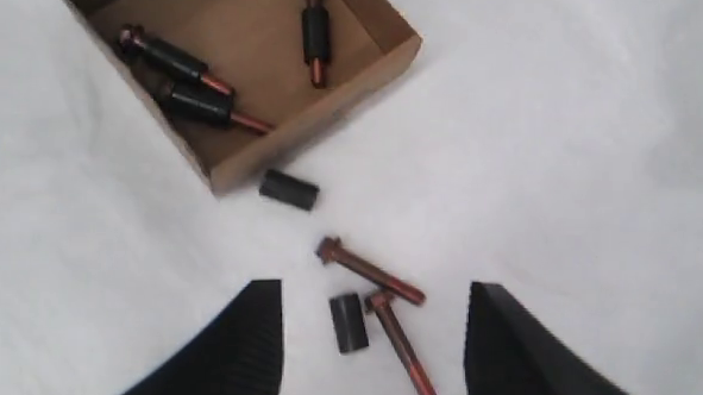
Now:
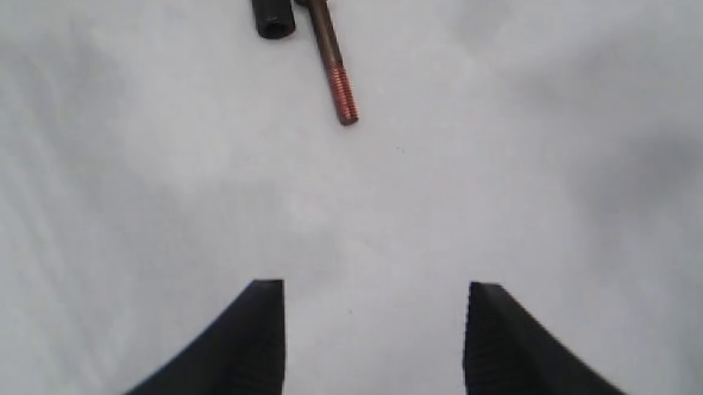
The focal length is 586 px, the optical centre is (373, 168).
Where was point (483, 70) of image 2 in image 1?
[547, 288]
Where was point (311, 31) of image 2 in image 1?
[385, 324]
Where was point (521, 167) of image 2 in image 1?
hidden
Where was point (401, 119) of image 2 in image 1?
hidden
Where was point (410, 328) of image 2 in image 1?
out of view
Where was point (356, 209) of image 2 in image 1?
out of view
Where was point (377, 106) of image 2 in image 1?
[455, 372]
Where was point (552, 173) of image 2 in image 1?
[630, 371]
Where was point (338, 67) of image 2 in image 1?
[414, 363]
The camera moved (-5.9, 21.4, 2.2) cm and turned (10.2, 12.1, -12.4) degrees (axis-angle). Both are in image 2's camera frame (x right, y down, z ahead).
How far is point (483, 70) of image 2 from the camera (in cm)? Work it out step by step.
In image 1: (547, 288)
Lens distortion: small
Corrected for the turn = (547, 288) rotated by (-10.2, -12.1, 12.4) degrees = (384, 418)
Parallax in y = 418 - 70 = 348 px
Pixels from centre = 418 - 168 = 250 px
Depth = (focal length * move down - pixels from centre * move ahead) / parallax = (586 * 21.4 - 250 * 2.2) / 348 = (12540.4 - 550) / 348 = 11990.4 / 348 = 34.5 cm
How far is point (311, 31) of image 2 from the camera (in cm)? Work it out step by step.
In image 1: (385, 324)
Lens distortion: small
Corrected for the turn = (385, 324) rotated by (-10.2, -12.1, 12.4) degrees = (208, 432)
Parallax in y = 432 - 31 = 401 px
Pixels from centre = 432 - 168 = 264 px
Depth = (focal length * move down - pixels from centre * move ahead) / parallax = (586 * 21.4 - 264 * 2.2) / 401 = (12540.4 - 580.8) / 401 = 11959.6 / 401 = 29.8 cm
